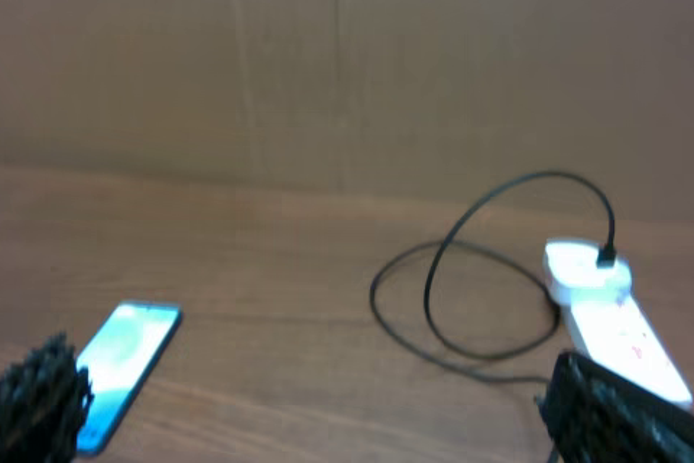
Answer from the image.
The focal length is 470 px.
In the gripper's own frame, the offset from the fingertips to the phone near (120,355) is 0.19 metres to the left, 0.24 metres down and 0.27 metres forward.
